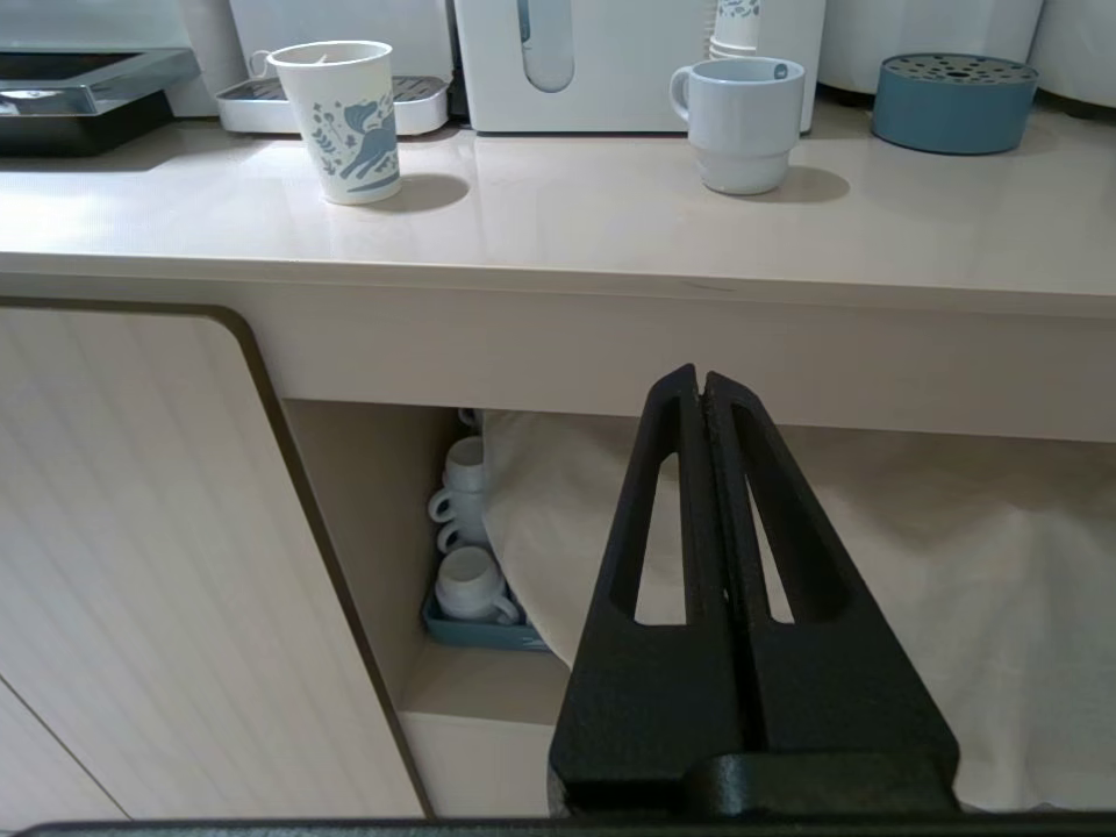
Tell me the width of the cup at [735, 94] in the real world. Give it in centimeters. Around 7.3 centimeters
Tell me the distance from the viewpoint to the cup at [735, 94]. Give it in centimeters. Around 47.6 centimeters
